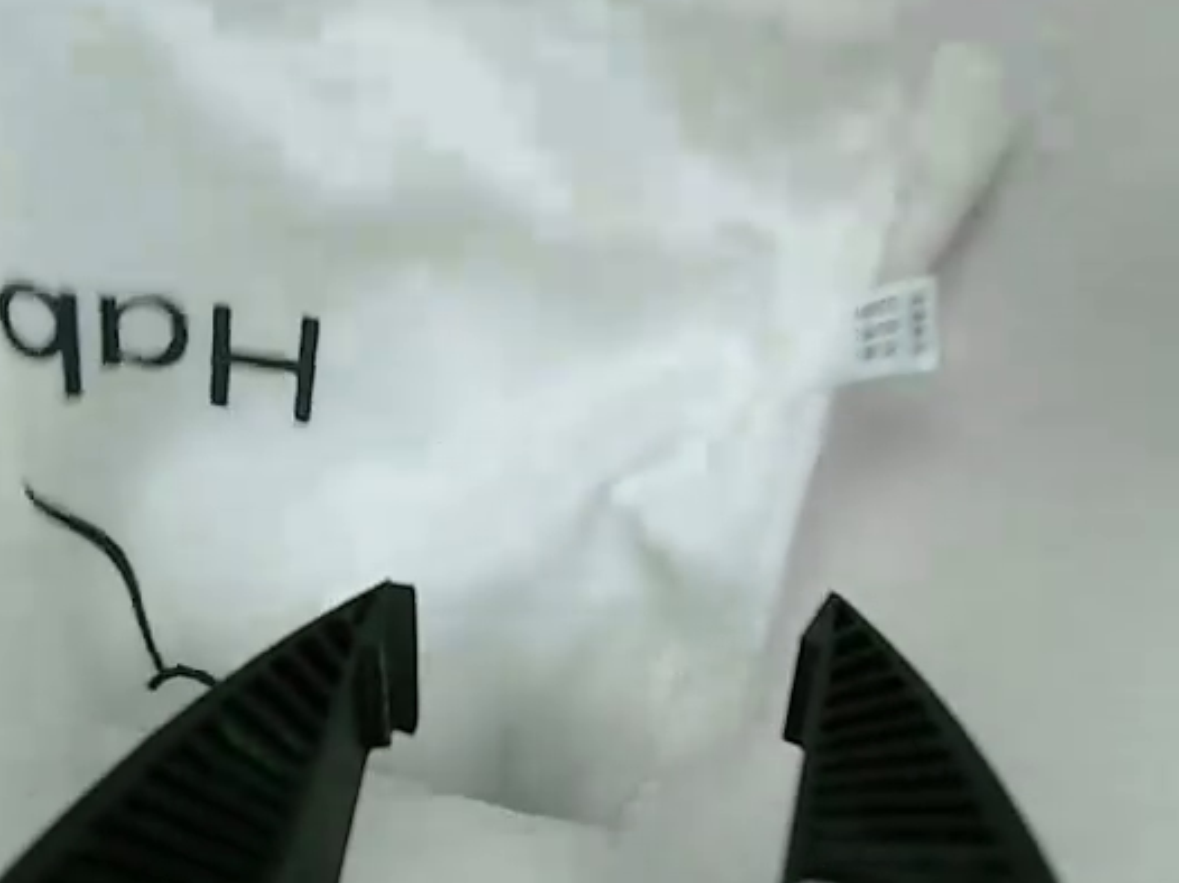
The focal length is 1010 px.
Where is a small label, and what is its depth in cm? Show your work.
Pixel: (895, 339)
Edges: (888, 285), (893, 374)
Apparent span = √((893 - 888)² + (374 - 285)²) = 89 px
Actual span ≈ 1.6 cm
Depth = focal length × actual span / apparent span = 1010 × 1.6 / 89 = 18.2 cm
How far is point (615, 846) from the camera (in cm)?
22.1
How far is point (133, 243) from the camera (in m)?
0.190
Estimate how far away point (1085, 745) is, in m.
0.199
